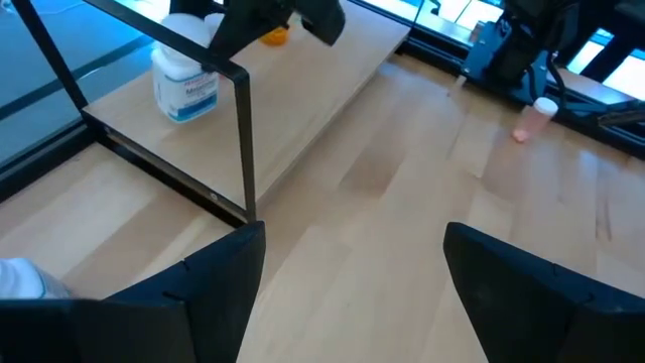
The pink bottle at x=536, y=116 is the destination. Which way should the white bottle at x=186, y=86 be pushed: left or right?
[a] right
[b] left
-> a
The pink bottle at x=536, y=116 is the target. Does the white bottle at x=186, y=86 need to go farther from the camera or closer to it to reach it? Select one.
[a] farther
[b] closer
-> a
